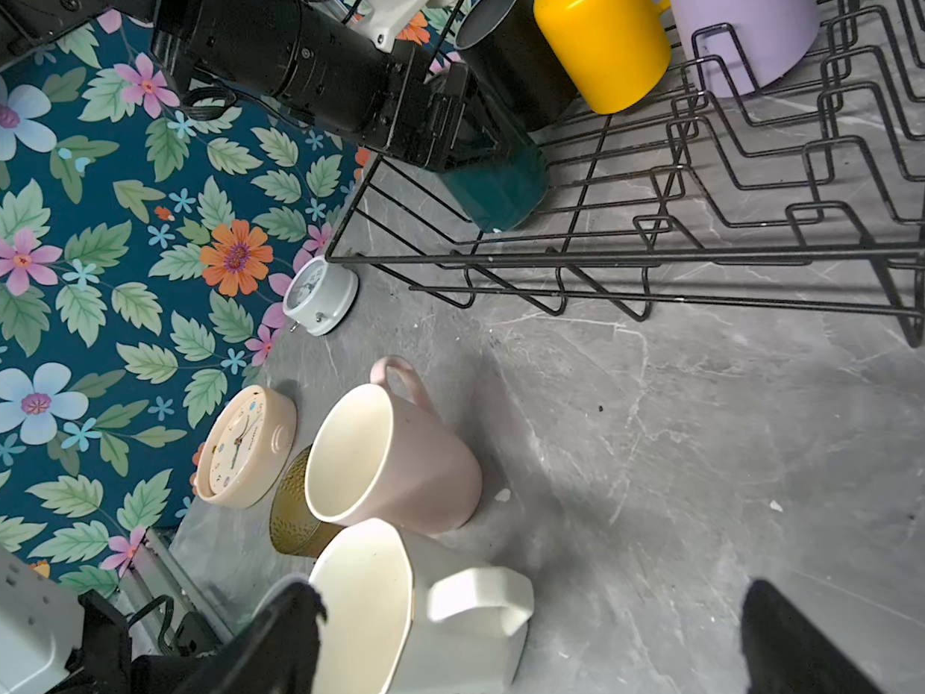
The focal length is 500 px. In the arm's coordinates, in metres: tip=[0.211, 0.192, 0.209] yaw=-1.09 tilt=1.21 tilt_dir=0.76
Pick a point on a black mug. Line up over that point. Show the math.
Black mug: at (502, 46)
Spot straight below the gripper: (785, 671)
Error right in the picture ≈ -0.069 m
Error up in the picture ≈ 0.410 m
Picture right, in the arm's axes = (cos(yaw), sin(yaw)) = (cos(-1.09), sin(-1.09)) = (0.462, -0.887)
Picture up, in the arm's axes = (-sin(yaw), cos(yaw)) = (0.887, 0.462)
Move = error right × picture right + error up × picture up = -0.069 × (0.462, -0.887) + 0.410 × (0.887, 0.462) = (0.332, 0.251) m
Target = tip + move = (0.211, 0.192) + (0.332, 0.251) = (0.543, 0.443) m
Length of the move = √(0.332² + 0.251²) = 0.416 m
Lined up already (within 0.02 m)? 0.416 ≥ 0.02, so no
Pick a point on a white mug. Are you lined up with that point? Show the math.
White mug: at (423, 630)
Spot straight below the gripper: (785, 671)
Error right in the picture ≈ -0.126 m
Error up in the picture ≈ 0.015 m
Picture right, in the arm's axes = (cos(yaw), sin(yaw)) = (cos(-1.09), sin(-1.09)) = (0.462, -0.887)
Picture up, in the arm's axes = (-sin(yaw), cos(yaw)) = (0.887, 0.462)
Move = error right × picture right + error up × picture up = -0.126 × (0.462, -0.887) + 0.015 × (0.887, 0.462) = (-0.045, 0.119) m
Target = tip + move = (0.211, 0.192) + (-0.045, 0.119) = (0.166, 0.311) m
Length of the move = √((-0.045)² + 0.119²) = 0.127 m
Lined up (within 0.02 m)? 0.127 ≥ 0.02, so no
